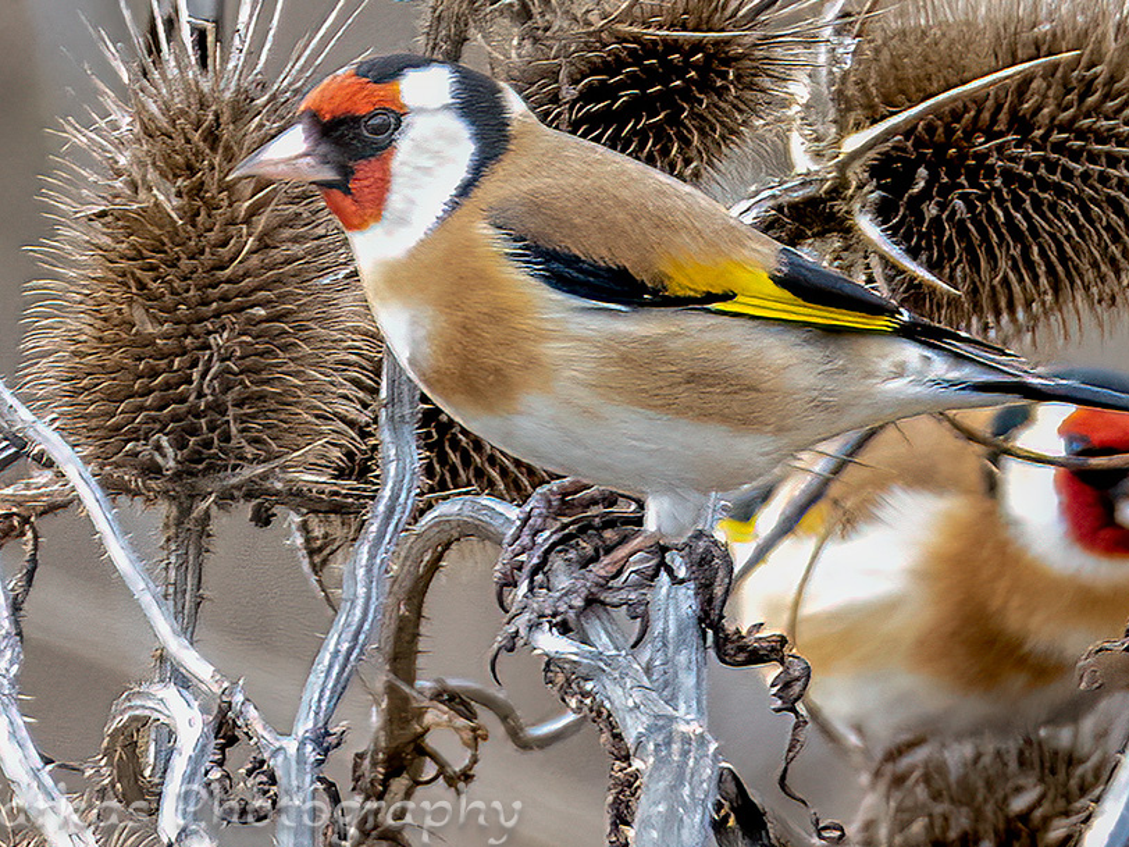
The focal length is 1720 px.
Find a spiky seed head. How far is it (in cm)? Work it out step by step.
Pixel: (198, 291)
Opposite edges: (152, 38), (241, 473)
Apparent size = sqrt((241 - 152)^2 + (473 - 38)^2) = 444 px
Actual size ≈ 6.4 cm
Distance = focal length * actual size / apparent size = 1720 * 6.4 / 444 = 24.8 cm
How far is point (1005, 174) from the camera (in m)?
0.244
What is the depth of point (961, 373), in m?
0.203
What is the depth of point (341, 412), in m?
0.257
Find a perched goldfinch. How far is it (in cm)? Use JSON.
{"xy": [612, 296], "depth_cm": 19.9}
